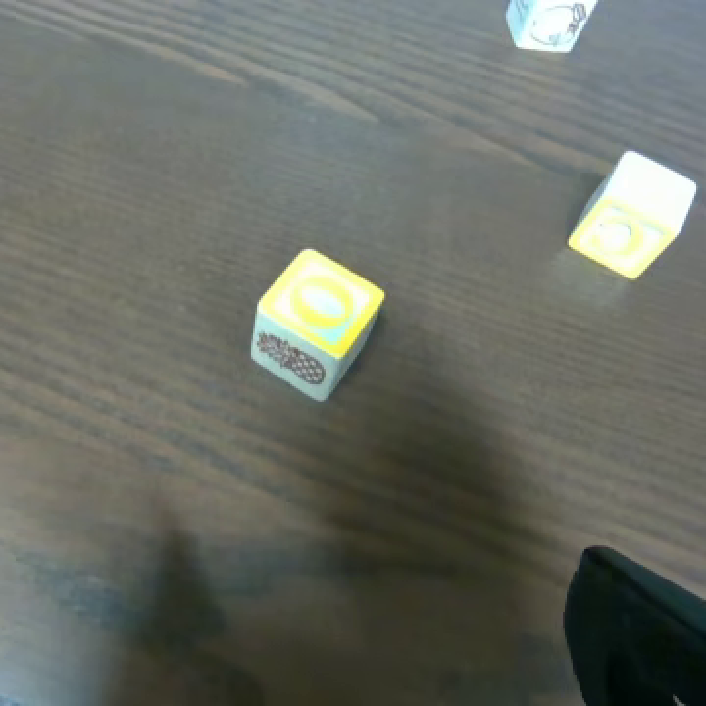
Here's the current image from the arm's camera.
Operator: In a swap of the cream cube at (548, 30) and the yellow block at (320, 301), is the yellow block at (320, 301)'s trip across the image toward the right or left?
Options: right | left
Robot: right
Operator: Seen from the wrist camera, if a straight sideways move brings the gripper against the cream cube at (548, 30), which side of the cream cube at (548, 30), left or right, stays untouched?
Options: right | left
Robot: right
